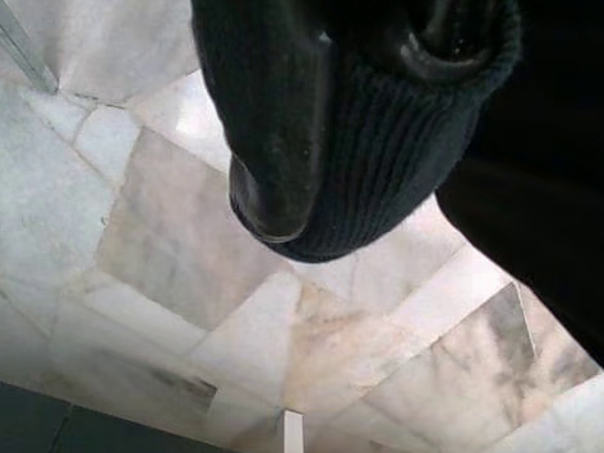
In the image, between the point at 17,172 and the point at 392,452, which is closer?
the point at 17,172

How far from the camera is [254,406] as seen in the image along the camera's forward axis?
98.2 centimetres

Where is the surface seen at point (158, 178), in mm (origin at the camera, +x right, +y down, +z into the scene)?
(-213, -71, 772)

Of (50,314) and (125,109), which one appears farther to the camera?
(50,314)

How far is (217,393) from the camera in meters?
0.964

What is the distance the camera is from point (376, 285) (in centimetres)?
87.6

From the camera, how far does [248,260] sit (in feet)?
2.758

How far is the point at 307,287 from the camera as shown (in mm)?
870

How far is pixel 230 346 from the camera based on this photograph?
0.915 meters

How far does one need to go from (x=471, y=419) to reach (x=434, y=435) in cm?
8.5

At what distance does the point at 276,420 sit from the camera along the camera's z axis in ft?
3.289

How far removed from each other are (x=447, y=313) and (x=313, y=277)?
257 mm

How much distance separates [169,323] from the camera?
0.887 m

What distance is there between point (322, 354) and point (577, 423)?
0.584m

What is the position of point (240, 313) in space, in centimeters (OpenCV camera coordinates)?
(-10.6, 15.2, 88.4)

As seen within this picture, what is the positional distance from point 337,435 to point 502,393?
34.4 cm

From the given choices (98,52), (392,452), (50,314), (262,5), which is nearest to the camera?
(262,5)

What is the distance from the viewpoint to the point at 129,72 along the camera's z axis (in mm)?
703

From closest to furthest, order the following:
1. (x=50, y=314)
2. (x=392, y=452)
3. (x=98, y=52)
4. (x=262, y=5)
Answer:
(x=262, y=5)
(x=98, y=52)
(x=50, y=314)
(x=392, y=452)

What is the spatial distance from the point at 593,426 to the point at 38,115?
46.85 inches

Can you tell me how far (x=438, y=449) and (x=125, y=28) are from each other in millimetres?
979

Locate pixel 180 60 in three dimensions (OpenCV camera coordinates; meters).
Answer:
(-0.161, -0.219, 0.696)

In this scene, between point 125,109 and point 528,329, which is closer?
point 125,109
